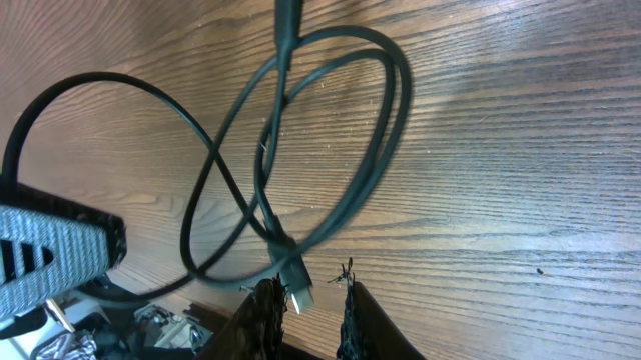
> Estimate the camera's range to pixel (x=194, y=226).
40.6cm
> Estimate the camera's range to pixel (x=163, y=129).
34.6cm
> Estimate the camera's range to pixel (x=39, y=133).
60.0cm
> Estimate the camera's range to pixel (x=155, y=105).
33.4cm
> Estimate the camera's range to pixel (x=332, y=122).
22.1cm
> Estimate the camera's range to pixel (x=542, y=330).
20.1cm
